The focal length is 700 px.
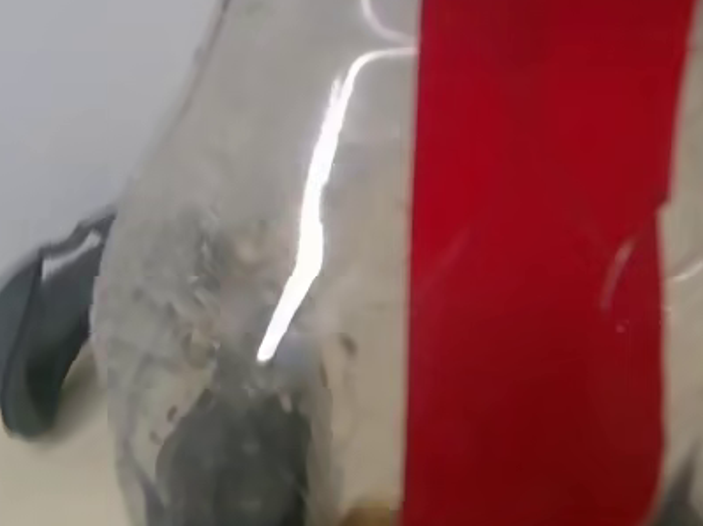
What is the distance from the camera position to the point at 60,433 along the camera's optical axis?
15.51 inches

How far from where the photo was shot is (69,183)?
18.91 inches

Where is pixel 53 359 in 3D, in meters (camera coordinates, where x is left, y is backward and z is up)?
(0.167, -0.385, -0.054)

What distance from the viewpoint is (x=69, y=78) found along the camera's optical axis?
1.497 ft

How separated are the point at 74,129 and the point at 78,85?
0.030 meters

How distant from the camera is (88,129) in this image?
47.2 centimetres

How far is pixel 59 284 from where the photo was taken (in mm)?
385

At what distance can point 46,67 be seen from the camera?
17.66 inches

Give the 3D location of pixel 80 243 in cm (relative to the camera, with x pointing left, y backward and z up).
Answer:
(15.7, -39.7, 1.1)

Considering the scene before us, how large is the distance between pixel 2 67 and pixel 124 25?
0.270 feet

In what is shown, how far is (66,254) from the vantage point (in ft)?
1.265

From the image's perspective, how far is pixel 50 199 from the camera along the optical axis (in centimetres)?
48.0

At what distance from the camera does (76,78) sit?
18.03 inches

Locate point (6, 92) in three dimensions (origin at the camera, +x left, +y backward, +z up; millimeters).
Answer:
(226, -445, 112)
